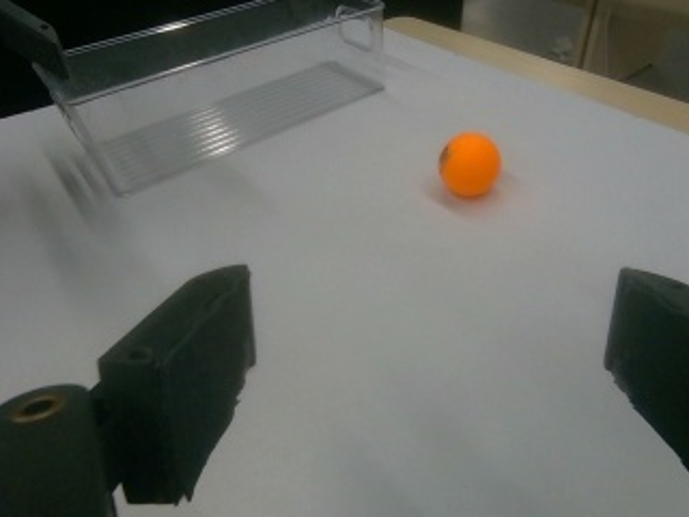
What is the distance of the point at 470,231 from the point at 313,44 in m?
0.204

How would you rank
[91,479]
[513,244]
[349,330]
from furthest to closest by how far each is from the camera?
[513,244], [349,330], [91,479]

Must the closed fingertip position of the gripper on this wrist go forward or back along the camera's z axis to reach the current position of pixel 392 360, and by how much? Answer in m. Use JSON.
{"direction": "forward", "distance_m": 0.117}

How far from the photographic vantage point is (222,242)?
0.305 meters

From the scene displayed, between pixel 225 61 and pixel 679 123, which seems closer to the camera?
pixel 225 61

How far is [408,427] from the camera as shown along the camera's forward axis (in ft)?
0.665

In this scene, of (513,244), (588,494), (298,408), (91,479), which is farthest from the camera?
(513,244)

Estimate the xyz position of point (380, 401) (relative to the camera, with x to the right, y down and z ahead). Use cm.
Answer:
(1.7, 6.5, 21.3)

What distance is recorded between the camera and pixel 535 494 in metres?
0.177

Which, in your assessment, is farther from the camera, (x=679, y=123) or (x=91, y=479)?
(x=679, y=123)

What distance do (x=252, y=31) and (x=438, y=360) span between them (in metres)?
0.356

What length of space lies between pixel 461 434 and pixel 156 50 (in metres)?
0.379

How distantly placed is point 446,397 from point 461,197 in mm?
152

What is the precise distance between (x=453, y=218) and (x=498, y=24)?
2.501 meters

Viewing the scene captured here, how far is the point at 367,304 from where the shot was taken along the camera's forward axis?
255mm

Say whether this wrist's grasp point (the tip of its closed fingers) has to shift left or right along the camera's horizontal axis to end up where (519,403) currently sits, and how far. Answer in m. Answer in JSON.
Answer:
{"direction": "right", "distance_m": 0.060}

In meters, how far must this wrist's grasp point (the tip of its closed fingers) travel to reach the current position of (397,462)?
0.113

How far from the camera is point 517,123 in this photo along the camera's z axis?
376 millimetres

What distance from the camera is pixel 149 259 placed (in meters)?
0.301

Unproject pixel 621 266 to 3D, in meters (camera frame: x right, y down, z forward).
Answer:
(0.159, 0.004, 0.255)

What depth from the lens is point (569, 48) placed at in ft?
6.748

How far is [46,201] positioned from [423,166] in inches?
10.84

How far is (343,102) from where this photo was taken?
42.6cm

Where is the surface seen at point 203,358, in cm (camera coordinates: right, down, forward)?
(-1.8, 1.3, 6.4)

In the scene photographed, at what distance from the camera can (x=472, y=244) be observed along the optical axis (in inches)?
11.04

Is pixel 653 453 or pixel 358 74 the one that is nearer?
pixel 653 453

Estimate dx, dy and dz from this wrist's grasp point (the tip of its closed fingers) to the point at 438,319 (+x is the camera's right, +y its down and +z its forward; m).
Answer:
(0.030, 0.026, 0.132)
